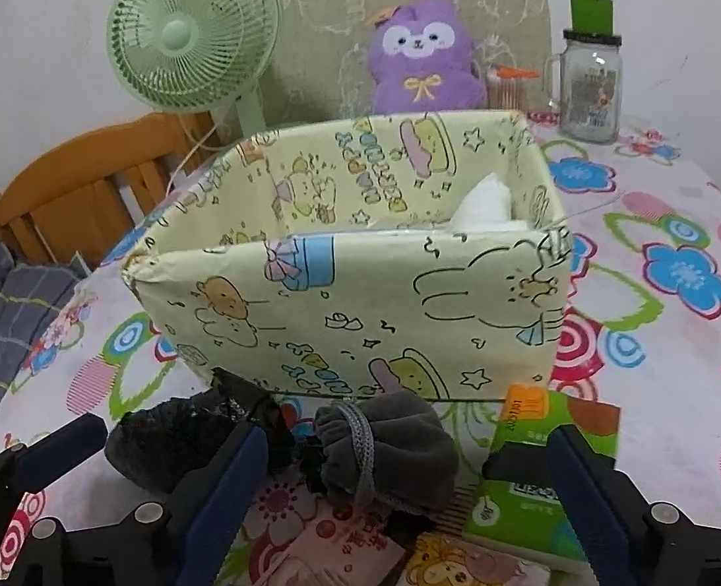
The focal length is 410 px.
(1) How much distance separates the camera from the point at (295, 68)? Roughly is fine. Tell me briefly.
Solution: It's roughly 568 mm from the lens.
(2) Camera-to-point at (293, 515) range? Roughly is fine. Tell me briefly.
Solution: It's roughly 163 mm from the lens.
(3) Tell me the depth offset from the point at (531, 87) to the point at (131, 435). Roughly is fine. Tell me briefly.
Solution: Roughly -270 mm.
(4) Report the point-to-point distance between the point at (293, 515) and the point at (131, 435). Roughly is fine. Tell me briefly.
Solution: Around 86 mm, point to point.
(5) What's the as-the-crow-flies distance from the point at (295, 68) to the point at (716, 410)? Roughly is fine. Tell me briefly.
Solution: Close to 661 mm.
